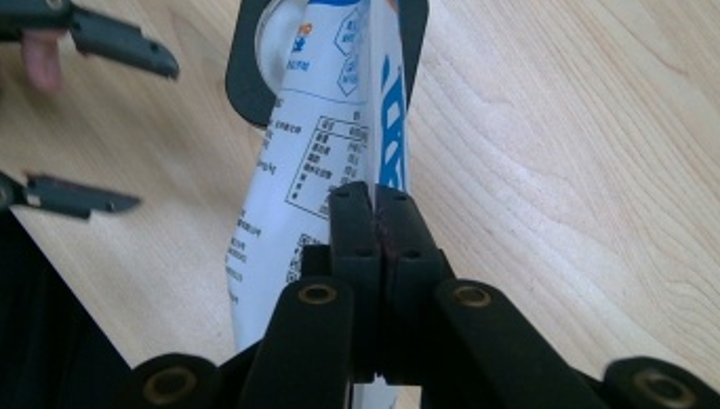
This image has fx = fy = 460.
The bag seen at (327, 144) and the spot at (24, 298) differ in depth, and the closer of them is the bag seen at (327, 144).
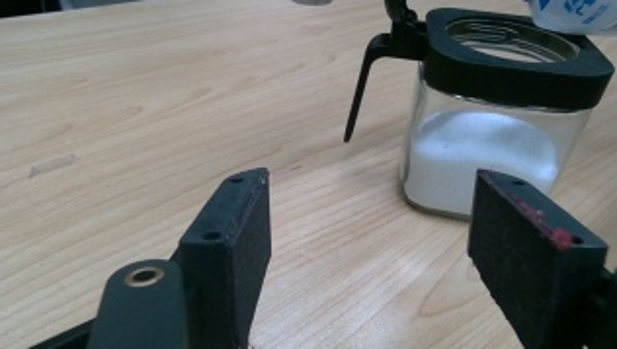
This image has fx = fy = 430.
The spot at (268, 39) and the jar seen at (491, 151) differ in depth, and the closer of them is the jar seen at (491, 151).
